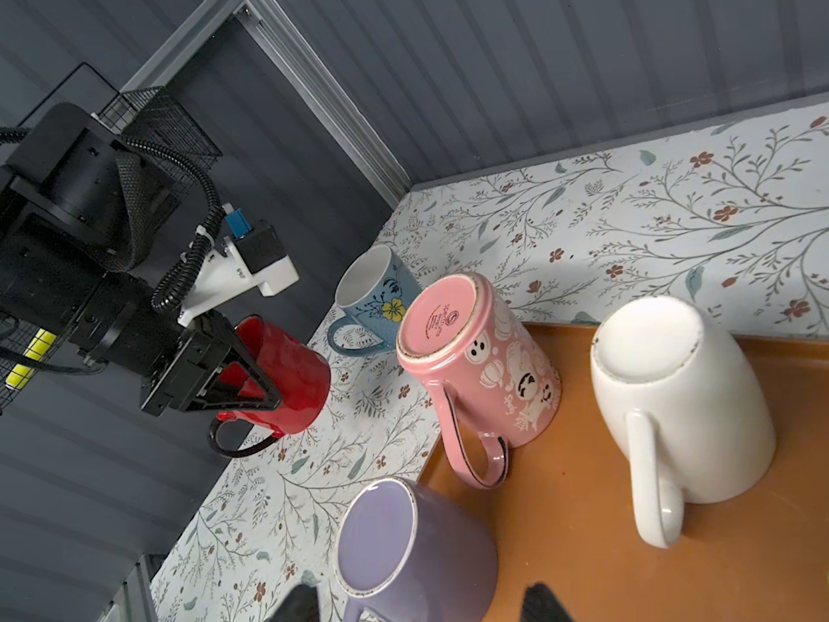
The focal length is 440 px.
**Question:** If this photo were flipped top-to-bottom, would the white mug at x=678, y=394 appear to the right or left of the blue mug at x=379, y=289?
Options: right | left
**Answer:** right

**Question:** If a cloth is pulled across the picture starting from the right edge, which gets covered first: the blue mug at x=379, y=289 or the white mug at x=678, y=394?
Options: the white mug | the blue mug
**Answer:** the white mug

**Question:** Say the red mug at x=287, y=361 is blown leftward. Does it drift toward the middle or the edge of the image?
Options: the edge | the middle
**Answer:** the edge

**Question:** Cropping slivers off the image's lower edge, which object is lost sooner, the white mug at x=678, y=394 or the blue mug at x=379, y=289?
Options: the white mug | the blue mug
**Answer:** the white mug

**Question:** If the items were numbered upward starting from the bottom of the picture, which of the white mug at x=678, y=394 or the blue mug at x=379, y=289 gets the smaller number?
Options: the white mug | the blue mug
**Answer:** the white mug

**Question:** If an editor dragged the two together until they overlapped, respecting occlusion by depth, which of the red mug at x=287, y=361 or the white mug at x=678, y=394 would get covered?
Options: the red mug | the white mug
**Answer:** the red mug

